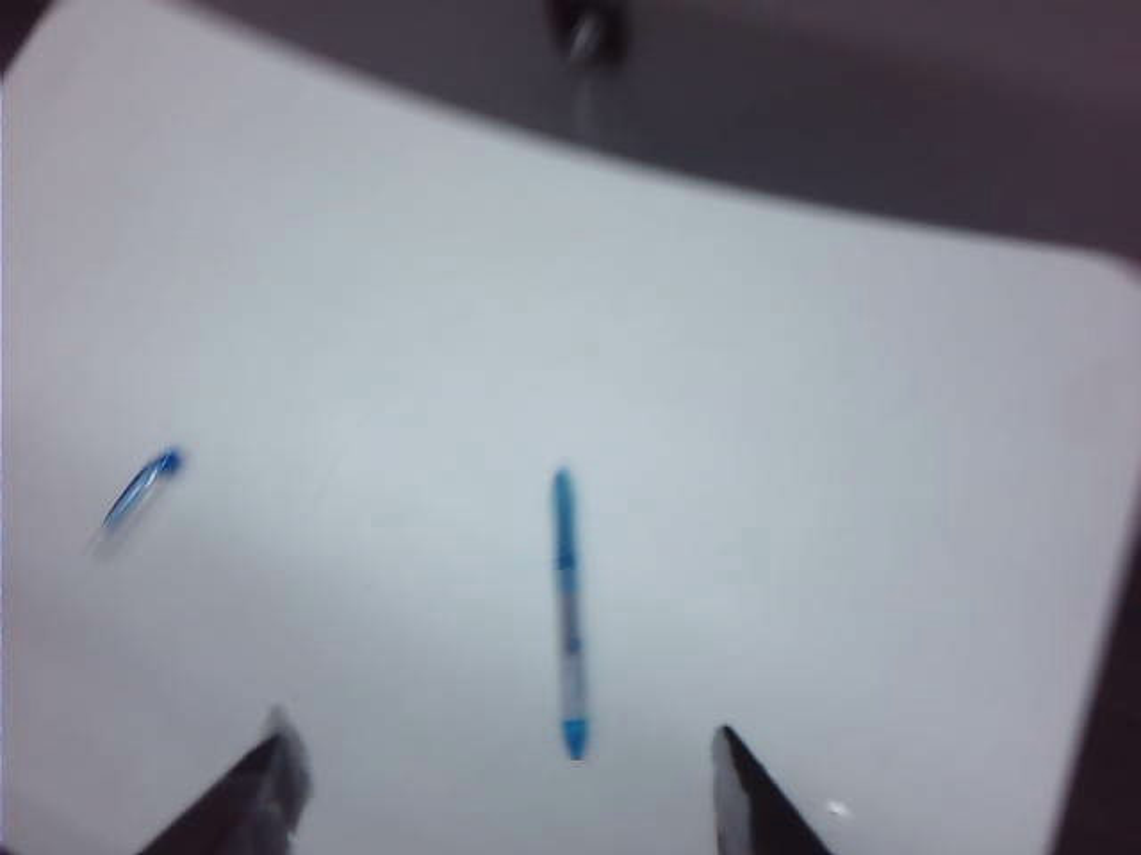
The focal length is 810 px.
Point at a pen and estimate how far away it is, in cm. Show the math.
Position in the image: (566, 617)
Endpoints: (564, 469), (576, 759)
Size in the image = √((576 − 564)² + (759 − 469)²) = 290 px
Actual size ≈ 13.5 cm
Depth = focal length × actual size / size in the image = 810 × 13.5 / 290 = 37.7 cm
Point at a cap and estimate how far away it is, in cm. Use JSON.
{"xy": [141, 492], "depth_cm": 43.5}
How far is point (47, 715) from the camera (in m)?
0.406
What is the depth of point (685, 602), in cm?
38.2
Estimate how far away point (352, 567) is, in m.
0.409
